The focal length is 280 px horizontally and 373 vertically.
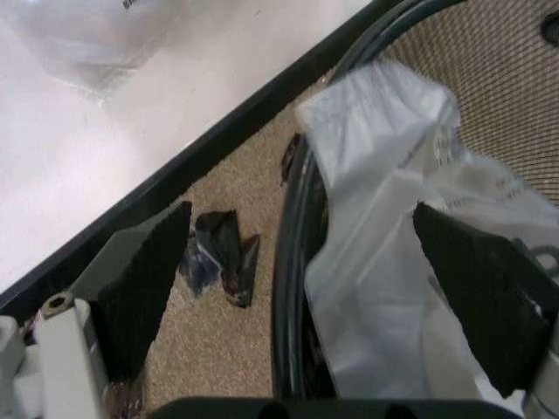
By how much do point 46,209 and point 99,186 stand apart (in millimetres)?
46

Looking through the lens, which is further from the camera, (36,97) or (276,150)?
(276,150)

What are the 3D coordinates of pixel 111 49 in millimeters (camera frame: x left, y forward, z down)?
(101, 172, -73)

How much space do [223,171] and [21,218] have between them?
212 mm

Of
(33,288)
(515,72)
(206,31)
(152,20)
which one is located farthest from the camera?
(515,72)

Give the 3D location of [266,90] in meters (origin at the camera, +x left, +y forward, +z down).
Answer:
(0.014, 0.371, -0.117)

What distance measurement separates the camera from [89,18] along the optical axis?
158mm

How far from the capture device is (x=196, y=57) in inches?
10.85

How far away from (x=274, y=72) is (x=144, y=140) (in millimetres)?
172

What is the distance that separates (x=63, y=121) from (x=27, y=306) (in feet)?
0.632

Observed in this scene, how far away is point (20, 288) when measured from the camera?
11.75 inches

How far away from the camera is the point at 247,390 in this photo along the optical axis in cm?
31.7

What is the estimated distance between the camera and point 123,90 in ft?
0.809

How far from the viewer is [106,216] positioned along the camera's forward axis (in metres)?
0.320

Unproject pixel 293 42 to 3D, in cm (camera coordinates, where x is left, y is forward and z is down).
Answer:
(-2.0, 35.7, -15.8)

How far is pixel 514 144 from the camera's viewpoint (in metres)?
0.408

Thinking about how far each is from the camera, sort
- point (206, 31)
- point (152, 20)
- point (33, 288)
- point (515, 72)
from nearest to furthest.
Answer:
1. point (152, 20)
2. point (206, 31)
3. point (33, 288)
4. point (515, 72)

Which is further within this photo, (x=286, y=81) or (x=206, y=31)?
(x=286, y=81)

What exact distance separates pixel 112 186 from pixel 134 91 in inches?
3.58

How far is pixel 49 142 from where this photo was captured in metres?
0.232

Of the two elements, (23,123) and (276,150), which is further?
(276,150)

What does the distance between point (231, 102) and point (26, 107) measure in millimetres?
193

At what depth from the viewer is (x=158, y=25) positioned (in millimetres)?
190
